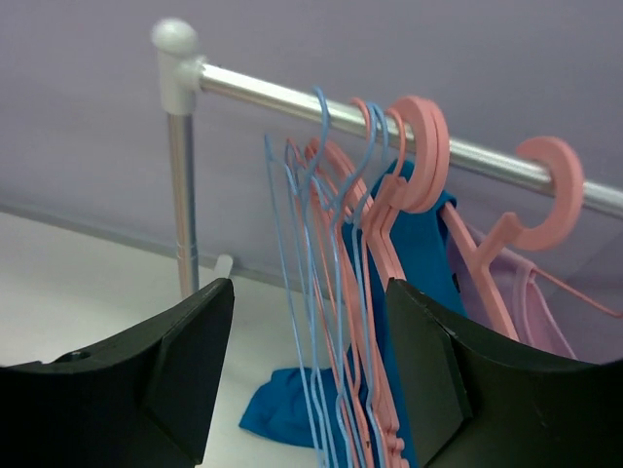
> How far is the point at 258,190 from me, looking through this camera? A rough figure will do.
62 centimeters
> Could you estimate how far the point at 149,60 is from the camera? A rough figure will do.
50 centimeters
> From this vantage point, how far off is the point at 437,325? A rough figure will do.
9 centimeters
